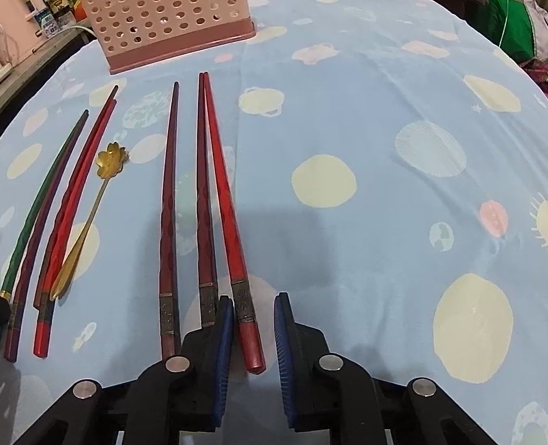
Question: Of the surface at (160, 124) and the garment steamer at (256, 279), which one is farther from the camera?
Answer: No garment steamer in this image.

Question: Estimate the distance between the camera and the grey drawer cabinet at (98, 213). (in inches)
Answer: Can't see any grey drawer cabinet.

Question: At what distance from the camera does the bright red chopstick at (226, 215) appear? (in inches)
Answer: 6.0

